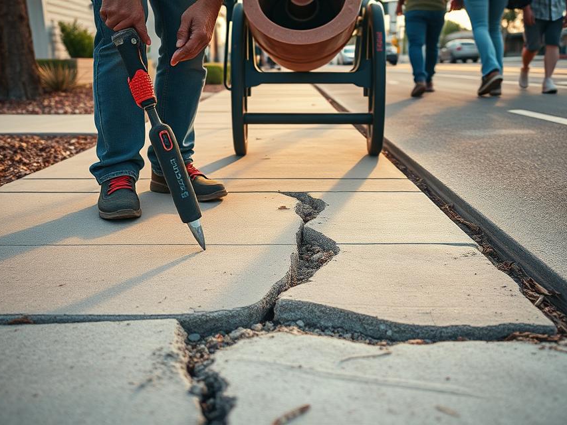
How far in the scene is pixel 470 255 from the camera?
161 cm

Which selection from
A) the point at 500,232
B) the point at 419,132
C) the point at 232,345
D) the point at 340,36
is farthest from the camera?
the point at 419,132

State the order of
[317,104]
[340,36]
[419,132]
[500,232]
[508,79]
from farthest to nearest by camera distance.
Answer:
[508,79] → [317,104] → [419,132] → [340,36] → [500,232]

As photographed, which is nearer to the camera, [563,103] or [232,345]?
[232,345]

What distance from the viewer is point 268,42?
2.72 meters

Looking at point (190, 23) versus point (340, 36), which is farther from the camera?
point (340, 36)

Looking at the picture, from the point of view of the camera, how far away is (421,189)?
102 inches

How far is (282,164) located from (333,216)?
1034 mm

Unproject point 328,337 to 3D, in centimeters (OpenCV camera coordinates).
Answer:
(11, 29, 122)

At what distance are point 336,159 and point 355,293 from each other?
186 cm

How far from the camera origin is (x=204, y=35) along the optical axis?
187 centimetres

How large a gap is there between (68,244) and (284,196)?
0.95 metres

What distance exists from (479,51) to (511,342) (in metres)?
5.71

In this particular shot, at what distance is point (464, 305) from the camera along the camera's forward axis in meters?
1.28

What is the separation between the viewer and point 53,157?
11.6ft

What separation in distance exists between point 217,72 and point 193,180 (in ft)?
35.6

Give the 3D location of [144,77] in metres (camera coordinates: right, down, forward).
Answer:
(-0.46, -0.45, 1.72)

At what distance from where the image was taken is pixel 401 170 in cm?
297

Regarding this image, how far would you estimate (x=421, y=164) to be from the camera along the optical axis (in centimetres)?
285

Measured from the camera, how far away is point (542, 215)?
1.94 m

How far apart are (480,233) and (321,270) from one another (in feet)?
2.40

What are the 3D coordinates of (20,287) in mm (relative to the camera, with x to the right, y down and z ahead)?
(-718, 205, 1430)

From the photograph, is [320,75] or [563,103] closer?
[320,75]
